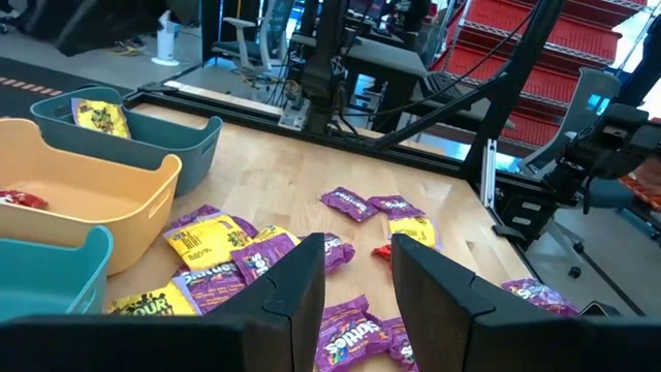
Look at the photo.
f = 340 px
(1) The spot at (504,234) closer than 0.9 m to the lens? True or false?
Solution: true
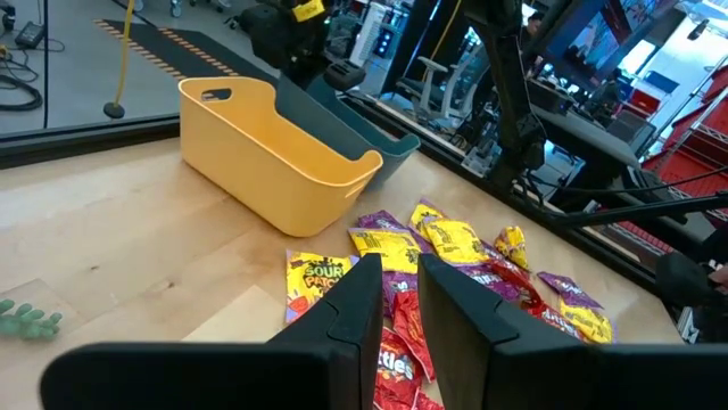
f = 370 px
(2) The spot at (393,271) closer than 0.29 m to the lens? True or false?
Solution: false
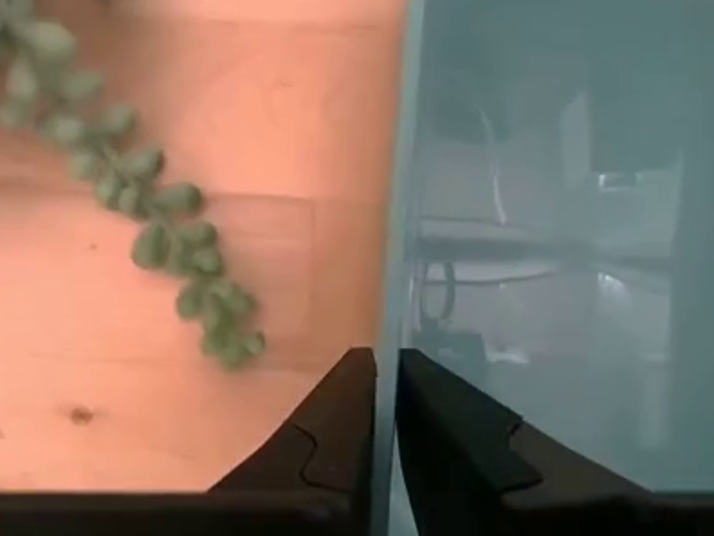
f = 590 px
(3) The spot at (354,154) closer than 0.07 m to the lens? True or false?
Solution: false
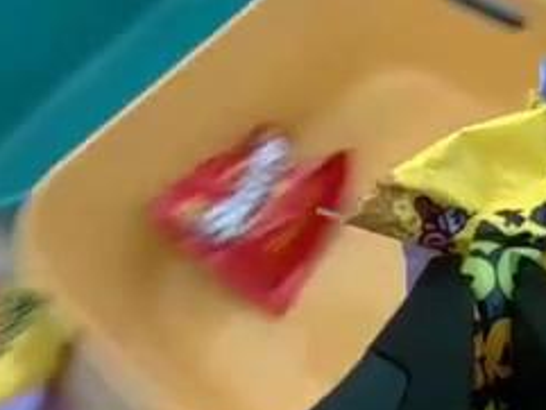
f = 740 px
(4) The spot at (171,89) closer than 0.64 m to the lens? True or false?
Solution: true
